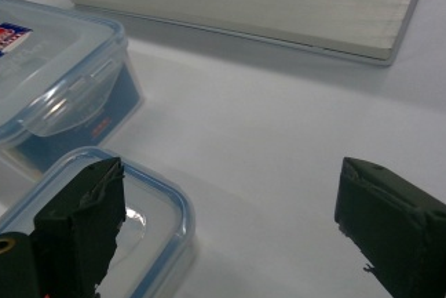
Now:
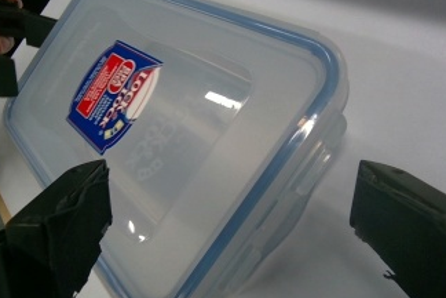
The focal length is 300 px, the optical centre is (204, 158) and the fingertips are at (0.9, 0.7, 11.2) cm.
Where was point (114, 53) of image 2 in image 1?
[1, 27]
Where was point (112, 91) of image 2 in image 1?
out of view
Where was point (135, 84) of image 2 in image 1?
[12, 38]
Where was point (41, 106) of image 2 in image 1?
out of view
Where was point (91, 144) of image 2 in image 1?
out of view
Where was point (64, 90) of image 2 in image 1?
out of view
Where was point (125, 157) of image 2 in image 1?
out of view
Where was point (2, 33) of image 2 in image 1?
out of view
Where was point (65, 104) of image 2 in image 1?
out of view
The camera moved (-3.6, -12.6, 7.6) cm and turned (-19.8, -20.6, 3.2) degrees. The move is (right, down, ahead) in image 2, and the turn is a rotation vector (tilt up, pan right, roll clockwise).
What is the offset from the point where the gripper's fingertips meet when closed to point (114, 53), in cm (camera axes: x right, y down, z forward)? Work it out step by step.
Match in image 1: (1, 27)
Lens distortion: small
Corrected for the turn = (1, 27) rotated by (19.8, 20.6, -3.2) degrees = (97, -74)
Parallax in y = -74 - 53 = -127 px
Pixels from centre = -74 - 158 = -232 px
Depth = (focal length · move down - pixels from centre · move ahead) / parallax = (300 · (-12.6) - (-232) · 7.6) / (-127) = (-3780 - (-1763.2)) / (-127) = -2016.8 / (-127) = 15.9 cm
Right of the camera = (x - centre x) · depth / focal length = (114 - 204) · 15.9 / 300 = -4.8 cm
Down from the camera = (y - centre y) · depth / focal length = (53 - 158) · 15.9 / 300 = -5.6 cm
Offset = (right, down, depth) - fingertips = (-4.8, -5.6, 15.9) - (0.9, 0.7, 11.2) = (-5.7, -6.3, 4.7) cm
Between the fingers? no
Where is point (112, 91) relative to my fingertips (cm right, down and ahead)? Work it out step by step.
Match in image 1: out of view, so can't triangulate
Depth ≈ 15.2 cm
Right of the camera = (x - centre x) · depth / focal length = (112 - 204) · 15.2 / 300 = -4.7 cm
Down from the camera = (y - centre y) · depth / focal length = (91 - 158) · 15.2 / 300 = -3.4 cm
Offset = (right, down, depth) - fingertips = (-4.7, -3.4, 15.2) - (0.9, 0.7, 11.2) = (-5.6, -4.1, 4.0) cm
Between the fingers? no
